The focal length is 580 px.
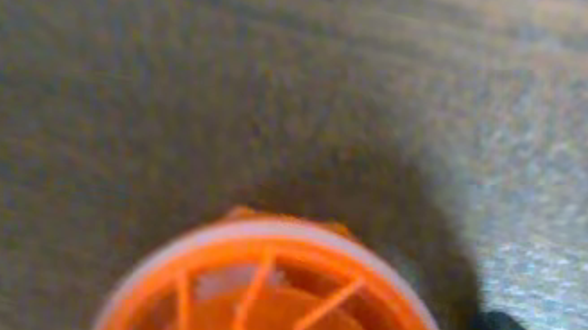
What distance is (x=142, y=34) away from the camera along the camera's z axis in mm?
95

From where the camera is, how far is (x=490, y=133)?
99 mm

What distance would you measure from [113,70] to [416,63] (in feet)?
0.165

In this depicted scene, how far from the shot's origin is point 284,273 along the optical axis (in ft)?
0.276

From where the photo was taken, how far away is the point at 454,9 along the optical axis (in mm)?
97

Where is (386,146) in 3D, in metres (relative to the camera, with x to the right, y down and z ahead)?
(0.015, -0.003, 0.099)

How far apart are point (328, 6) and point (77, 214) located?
55 millimetres

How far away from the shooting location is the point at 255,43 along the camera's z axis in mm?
96

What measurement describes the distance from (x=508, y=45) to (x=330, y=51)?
0.029 m

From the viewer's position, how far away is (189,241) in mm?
82

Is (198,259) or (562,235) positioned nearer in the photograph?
(198,259)

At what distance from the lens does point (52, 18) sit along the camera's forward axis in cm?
9.4

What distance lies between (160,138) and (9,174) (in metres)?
0.027

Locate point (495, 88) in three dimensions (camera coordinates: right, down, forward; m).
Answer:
(0.033, -0.013, 0.098)

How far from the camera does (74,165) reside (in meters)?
0.097

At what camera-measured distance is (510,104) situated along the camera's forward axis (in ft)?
0.324

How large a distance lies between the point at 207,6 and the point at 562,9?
0.058 meters

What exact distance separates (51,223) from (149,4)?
0.041 metres

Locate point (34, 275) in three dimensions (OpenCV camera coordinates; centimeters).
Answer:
(-4.5, 1.9, 9.8)
